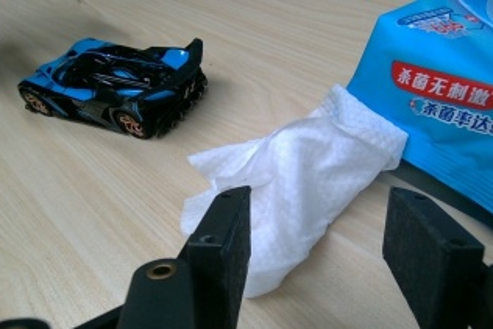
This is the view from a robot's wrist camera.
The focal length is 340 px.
How long is the car seen at column 124, row 89 at its longest point in centimetres? A rough figure will do.
13 cm

